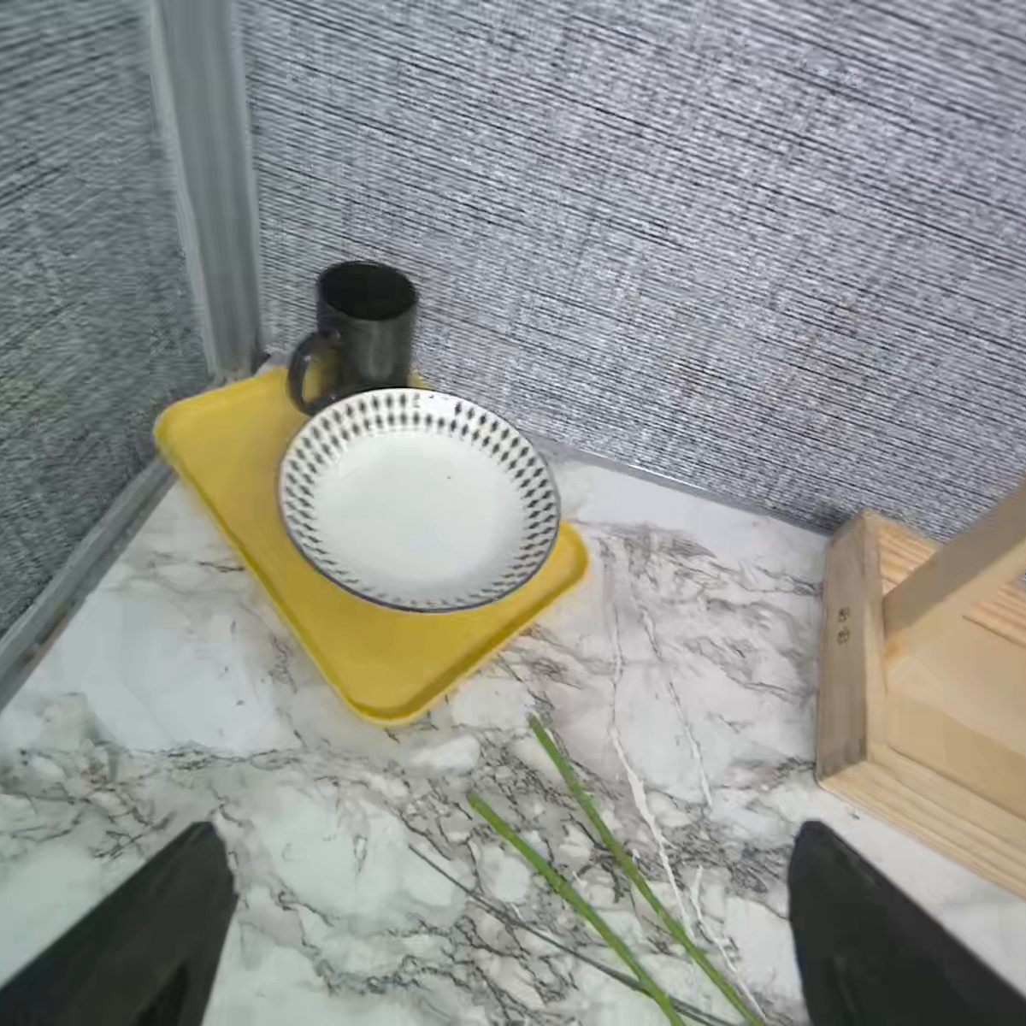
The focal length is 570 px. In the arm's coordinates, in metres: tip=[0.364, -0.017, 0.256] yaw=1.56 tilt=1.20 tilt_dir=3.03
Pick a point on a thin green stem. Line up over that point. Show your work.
Thin green stem: pixel (532, 857)
Going straight down, the gripper lands at: (379, 982)
Error right in the picture ≈ 0.076 m
Error up in the picture ≈ 0.053 m
Picture right, in the arm's axes = (cos(yaw), sin(yaw)) = (cos(1.56), sin(1.56)) = (0.011, 1.000)
Picture up, in the arm's axes = (-sin(yaw), cos(yaw)) = (-1.000, 0.011)
Move = error right · picture right + error up · picture up = 0.076 · (0.011, 1.000) + 0.053 · (-1.000, 0.011) = (-0.052, 0.077) m
Target = tip + move = (0.364, -0.017) + (-0.052, 0.077) = (0.312, 0.060) m
Distance to move = √((-0.052)² + 0.077²) = 0.093 m
Lined up before moving (within 0.02 m)? 0.093 ≥ 0.02, so no
